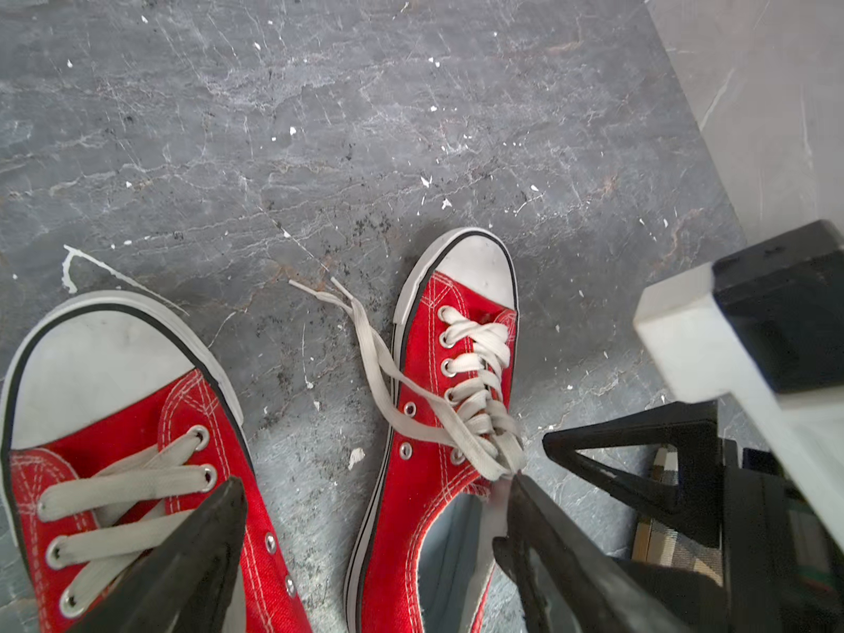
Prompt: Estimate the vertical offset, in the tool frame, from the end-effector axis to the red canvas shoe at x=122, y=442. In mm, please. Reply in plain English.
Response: It's 25 mm down.

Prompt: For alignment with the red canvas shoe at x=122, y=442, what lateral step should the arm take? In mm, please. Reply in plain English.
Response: About 104 mm to the left, I think.

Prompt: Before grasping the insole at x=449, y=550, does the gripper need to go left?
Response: No

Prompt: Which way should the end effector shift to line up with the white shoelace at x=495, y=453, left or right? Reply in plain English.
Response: It's right for the white shoelace at x=495, y=453.

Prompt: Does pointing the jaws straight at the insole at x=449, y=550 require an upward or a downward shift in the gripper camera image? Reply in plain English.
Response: Down.

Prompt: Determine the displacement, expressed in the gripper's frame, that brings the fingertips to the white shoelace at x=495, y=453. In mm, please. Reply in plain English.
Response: Move 57 mm to the right, 49 mm down and 59 mm forward.

